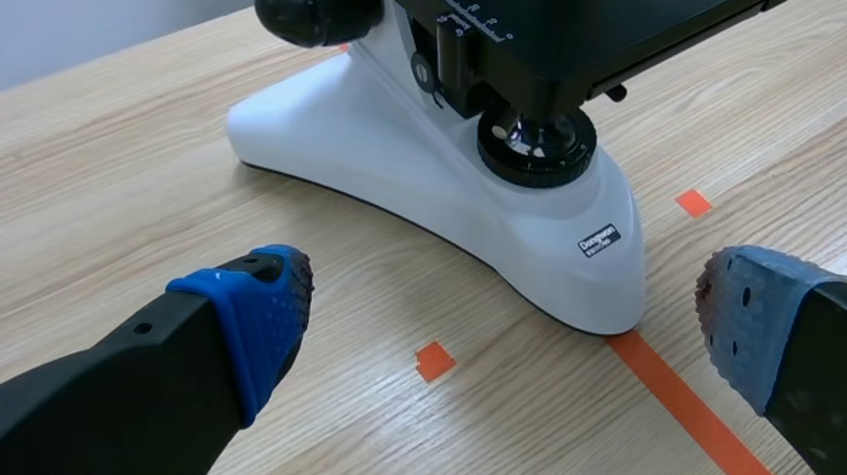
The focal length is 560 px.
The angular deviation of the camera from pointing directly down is 37 degrees.
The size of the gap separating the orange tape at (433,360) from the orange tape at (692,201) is 195 mm.
